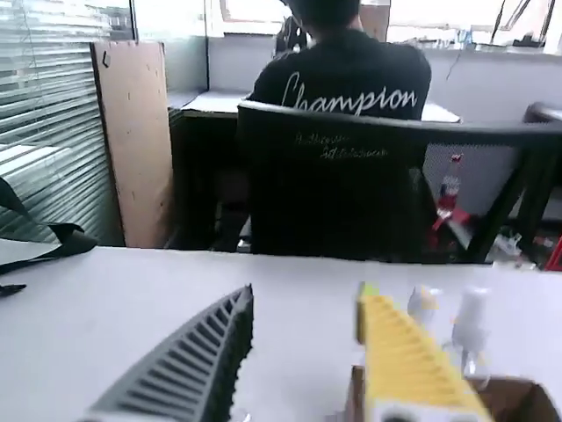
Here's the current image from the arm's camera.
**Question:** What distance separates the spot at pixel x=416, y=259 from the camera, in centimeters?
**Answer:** 70.1

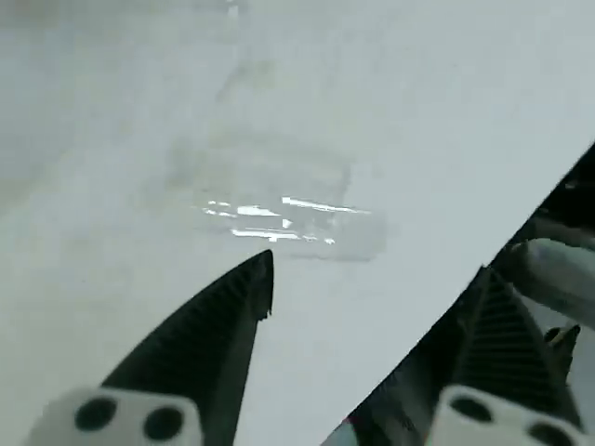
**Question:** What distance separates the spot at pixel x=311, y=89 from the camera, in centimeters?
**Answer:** 22.4

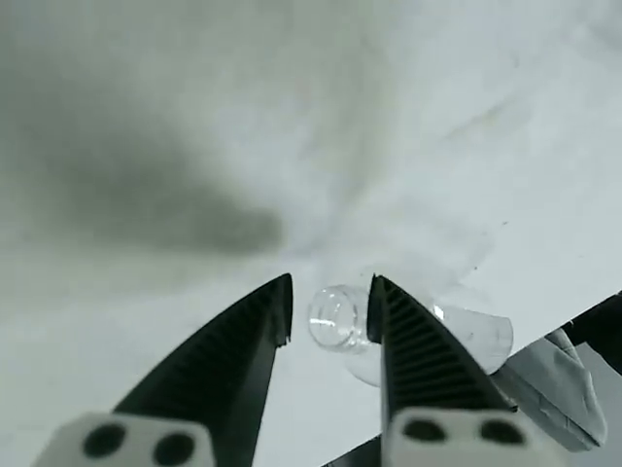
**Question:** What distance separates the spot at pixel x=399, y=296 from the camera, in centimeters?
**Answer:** 12.3

